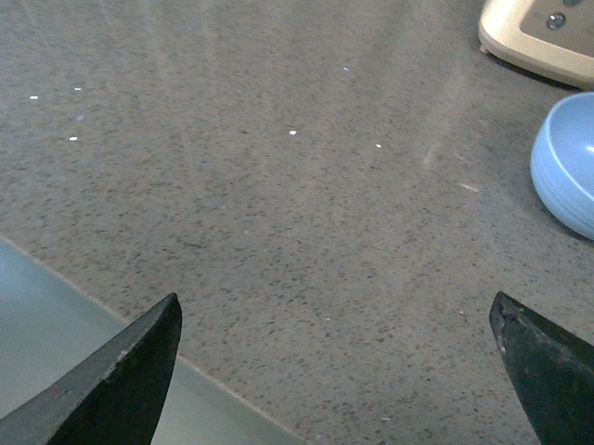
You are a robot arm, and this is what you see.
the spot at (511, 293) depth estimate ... 261 mm
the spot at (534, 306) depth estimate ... 257 mm
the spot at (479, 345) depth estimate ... 239 mm
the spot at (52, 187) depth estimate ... 273 mm
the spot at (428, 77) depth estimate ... 383 mm
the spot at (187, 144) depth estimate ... 307 mm
